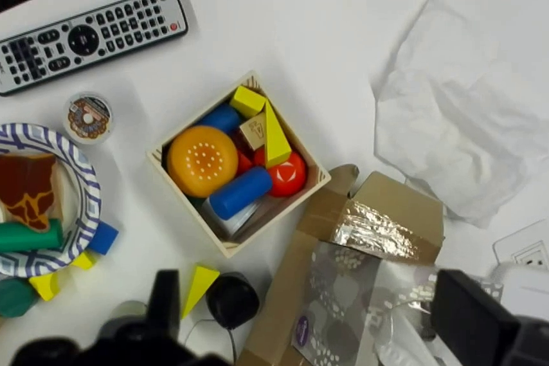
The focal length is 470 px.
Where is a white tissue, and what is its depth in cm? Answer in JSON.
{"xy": [465, 121], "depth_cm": 54.9}
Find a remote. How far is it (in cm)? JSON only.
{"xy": [111, 31], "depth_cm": 47.8}
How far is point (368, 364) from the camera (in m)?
0.363
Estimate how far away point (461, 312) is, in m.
0.141
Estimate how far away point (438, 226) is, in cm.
51.0
